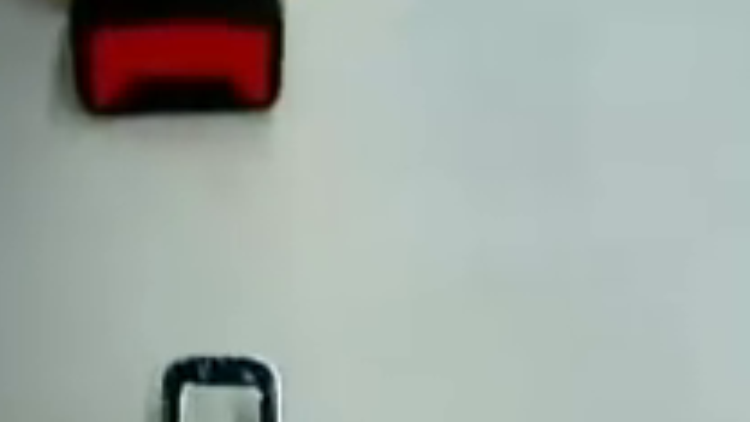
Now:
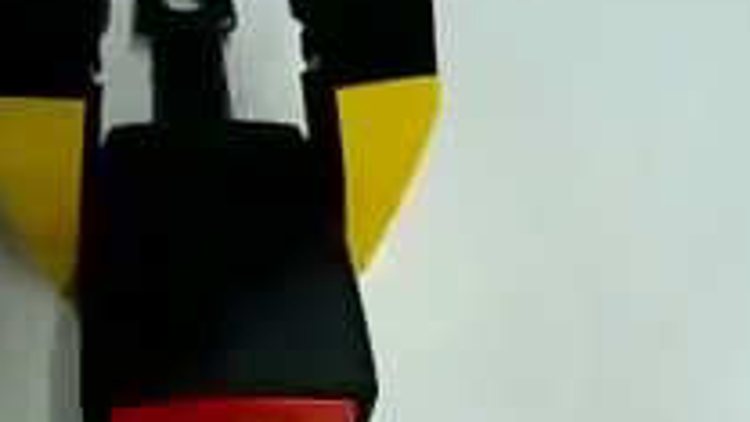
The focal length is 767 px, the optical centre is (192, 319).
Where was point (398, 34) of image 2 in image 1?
out of view
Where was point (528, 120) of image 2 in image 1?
out of view
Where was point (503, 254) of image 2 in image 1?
out of view
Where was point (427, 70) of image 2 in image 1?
out of view
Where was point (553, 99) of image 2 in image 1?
out of view
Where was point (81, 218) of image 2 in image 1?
out of view
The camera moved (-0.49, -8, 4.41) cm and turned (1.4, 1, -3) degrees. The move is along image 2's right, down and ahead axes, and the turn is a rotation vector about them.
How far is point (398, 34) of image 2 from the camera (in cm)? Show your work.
Match in image 1: out of view, so can't triangulate
Estimated depth ~ 13.7 cm
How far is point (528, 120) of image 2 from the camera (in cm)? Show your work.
Match in image 1: out of view, so can't triangulate
Estimated depth ~ 20.8 cm
